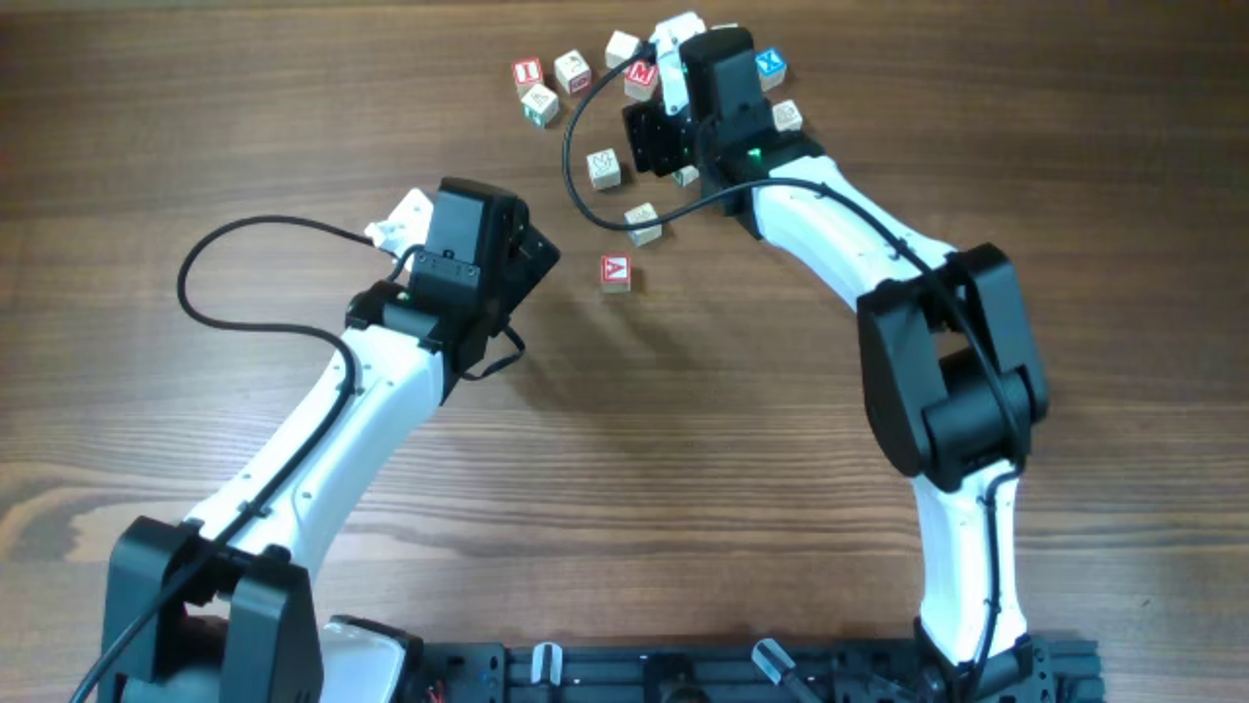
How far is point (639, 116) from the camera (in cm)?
83.6
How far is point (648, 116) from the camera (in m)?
0.828
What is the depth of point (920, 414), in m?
0.528
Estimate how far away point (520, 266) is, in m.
0.754
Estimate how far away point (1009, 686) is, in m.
0.686
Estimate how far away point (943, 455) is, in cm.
53.8
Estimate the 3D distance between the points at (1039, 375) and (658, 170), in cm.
43.0
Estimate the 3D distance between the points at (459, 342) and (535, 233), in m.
0.203
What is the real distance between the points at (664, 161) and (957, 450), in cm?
43.0
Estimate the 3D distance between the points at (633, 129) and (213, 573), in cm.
55.9
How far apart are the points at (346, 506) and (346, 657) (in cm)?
14.1
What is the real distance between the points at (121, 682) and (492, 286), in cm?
37.2
